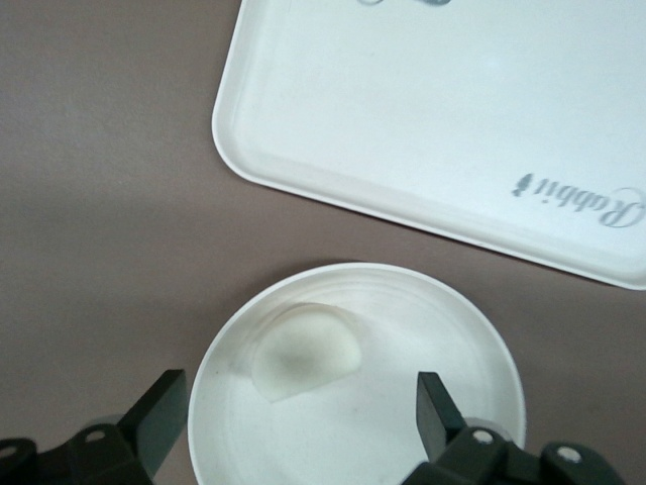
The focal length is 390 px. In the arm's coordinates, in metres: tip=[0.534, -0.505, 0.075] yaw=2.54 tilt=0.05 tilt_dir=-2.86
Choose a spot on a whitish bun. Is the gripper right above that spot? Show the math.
Whitish bun: at (303, 354)
Spot straight below the gripper: (305, 348)
Error right in the image ≈ -0.001 m
Error up in the image ≈ -0.003 m
Image right, in the arm's axes = (cos(yaw), sin(yaw)) = (cos(2.54), sin(2.54)) = (-0.824, 0.566)
Image up, in the arm's axes = (-sin(yaw), cos(yaw)) = (-0.566, -0.824)
Move = error right · image right + error up · image up = -0.001 · (-0.824, 0.566) + (-0.003) · (-0.566, -0.824) = (0.003, 0.002) m
New position = tip + move = (0.534, -0.505) + (0.003, 0.002) = (0.537, -0.503) m
Length of the move = √(0.003² + 0.002²) = 0.004 m
Lined up (within 0.02 m)? 0.004 < 0.02, so yes
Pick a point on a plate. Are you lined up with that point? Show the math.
Plate: at (404, 424)
Spot straight below the gripper: (305, 348)
Error right in the image ≈ 0.061 m
Error up in the image ≈ -0.055 m
Image right, in the arm's axes = (cos(yaw), sin(yaw)) = (cos(2.54), sin(2.54)) = (-0.824, 0.566)
Image up, in the arm's axes = (-sin(yaw), cos(yaw)) = (-0.566, -0.824)
Move = error right · image right + error up · image up = 0.061 · (-0.824, 0.566) + (-0.055) · (-0.566, -0.824) = (-0.019, 0.080) m
New position = tip + move = (0.534, -0.505) + (-0.019, 0.080) = (0.515, -0.425) m
Length of the move = √((-0.019)² + 0.080²) = 0.082 m
Lined up (within 0.02 m)? 0.082 ≥ 0.02, so no
